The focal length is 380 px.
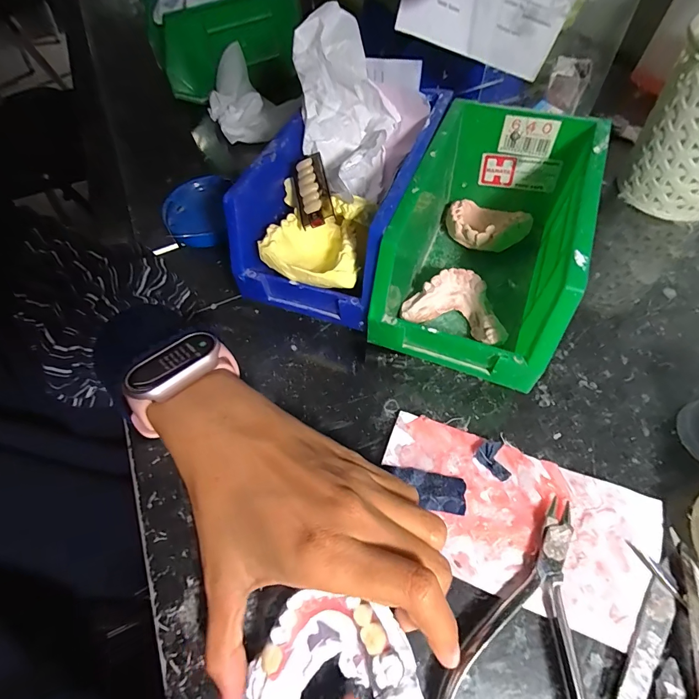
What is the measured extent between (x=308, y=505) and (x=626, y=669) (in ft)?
0.530

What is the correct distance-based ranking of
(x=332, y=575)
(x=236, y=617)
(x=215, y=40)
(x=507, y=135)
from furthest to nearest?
(x=215, y=40) > (x=507, y=135) > (x=236, y=617) > (x=332, y=575)

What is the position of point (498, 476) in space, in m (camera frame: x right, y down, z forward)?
(0.083, 0.071, 0.211)

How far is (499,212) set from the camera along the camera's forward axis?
0.309 m

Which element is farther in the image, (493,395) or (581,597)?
(493,395)

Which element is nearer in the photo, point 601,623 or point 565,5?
point 601,623

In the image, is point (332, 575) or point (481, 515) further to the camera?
point (481, 515)

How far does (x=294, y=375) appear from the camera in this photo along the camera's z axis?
263 mm

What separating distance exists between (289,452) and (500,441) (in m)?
0.126

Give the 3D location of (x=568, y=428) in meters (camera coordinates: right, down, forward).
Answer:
(0.134, 0.048, 0.231)

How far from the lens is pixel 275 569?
15.6 centimetres

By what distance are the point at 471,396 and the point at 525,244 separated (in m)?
0.133

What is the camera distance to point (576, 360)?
252mm

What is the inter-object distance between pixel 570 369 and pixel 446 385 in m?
0.082

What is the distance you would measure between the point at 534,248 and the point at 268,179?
202mm

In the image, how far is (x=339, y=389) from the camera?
0.832ft

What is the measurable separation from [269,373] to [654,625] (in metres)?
0.244

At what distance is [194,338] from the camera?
8.02 inches

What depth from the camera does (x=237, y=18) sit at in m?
0.405

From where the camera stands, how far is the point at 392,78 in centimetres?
26.5

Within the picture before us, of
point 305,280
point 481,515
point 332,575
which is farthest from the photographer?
point 305,280

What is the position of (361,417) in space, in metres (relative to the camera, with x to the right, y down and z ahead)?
(0.008, 0.043, 0.241)

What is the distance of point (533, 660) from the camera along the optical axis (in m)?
0.177
